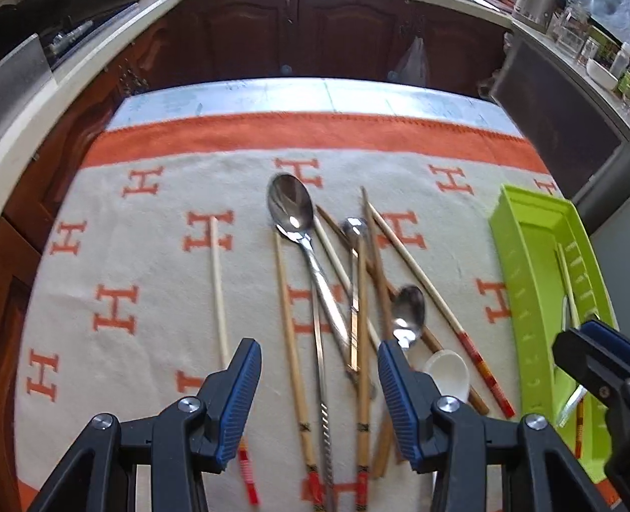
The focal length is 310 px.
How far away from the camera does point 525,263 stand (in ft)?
0.73

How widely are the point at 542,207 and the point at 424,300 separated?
0.20 metres

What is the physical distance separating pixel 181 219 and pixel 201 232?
28 millimetres

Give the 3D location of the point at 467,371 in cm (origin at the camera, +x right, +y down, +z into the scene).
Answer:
(11.6, 8.8, 20.3)

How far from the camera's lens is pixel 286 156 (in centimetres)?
32.4

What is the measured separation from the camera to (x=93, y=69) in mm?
334

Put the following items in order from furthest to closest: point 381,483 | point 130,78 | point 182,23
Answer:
1. point 182,23
2. point 130,78
3. point 381,483

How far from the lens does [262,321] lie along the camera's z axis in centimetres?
23.2

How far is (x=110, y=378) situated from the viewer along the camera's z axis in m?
0.20

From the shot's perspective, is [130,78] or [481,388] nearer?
[481,388]

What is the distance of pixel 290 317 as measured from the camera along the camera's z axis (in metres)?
0.23

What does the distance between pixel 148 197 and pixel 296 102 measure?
0.23 meters

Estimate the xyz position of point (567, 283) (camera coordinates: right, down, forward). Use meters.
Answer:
(0.277, 0.028, 0.255)

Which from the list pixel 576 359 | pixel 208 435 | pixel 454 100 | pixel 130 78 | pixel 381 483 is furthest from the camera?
pixel 130 78

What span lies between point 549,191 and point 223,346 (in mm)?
449

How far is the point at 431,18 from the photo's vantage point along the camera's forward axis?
2.362 ft

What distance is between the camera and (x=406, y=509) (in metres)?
0.16

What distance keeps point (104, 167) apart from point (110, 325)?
0.21 metres

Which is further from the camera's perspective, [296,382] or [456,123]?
[456,123]

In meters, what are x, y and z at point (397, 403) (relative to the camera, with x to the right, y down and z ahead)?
(0.026, 0.047, 0.087)

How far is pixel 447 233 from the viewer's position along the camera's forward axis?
28.5 centimetres

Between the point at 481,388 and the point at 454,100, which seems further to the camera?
the point at 454,100

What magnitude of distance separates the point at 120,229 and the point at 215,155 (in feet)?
0.43
